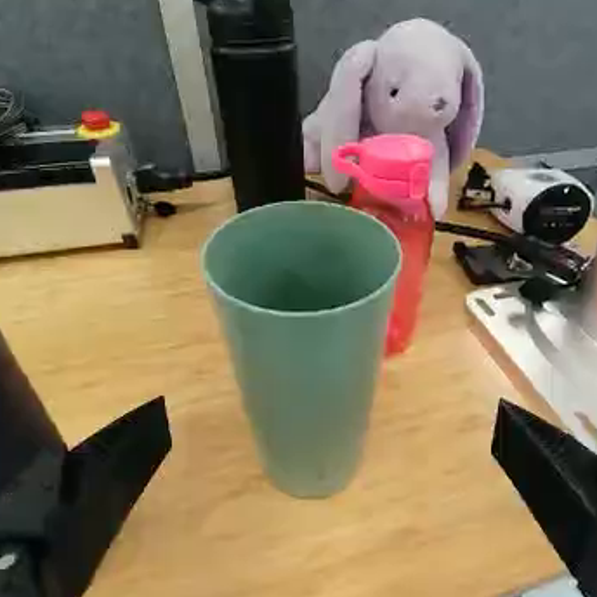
Can u tell how long the green cup @ <306, 353> is
Use cm.
15.1 cm

The green cup @ <306, 353> and the table @ <335, 594>: which of them is farther from the lens?
the table

How far from the table @ <335, 594> is the green cup @ <306, 353> in cm?
15.4 cm

Can the hand, opened 11 cm, get around the green cup @ <306, 353>?
yep

